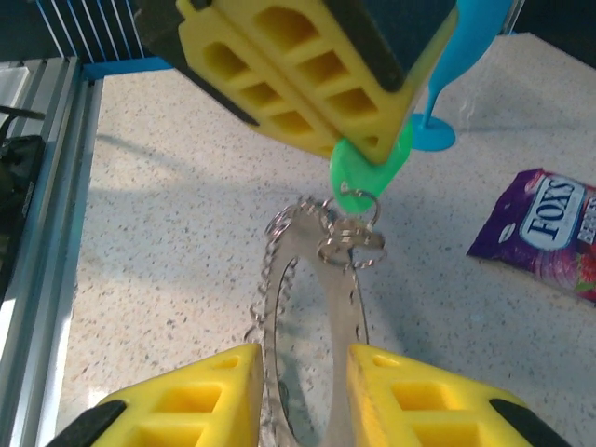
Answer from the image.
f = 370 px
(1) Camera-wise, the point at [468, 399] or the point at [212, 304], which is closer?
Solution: point at [468, 399]
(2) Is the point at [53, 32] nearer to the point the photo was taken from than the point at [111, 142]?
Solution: no
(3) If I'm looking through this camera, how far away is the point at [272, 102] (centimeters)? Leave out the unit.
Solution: 9.0
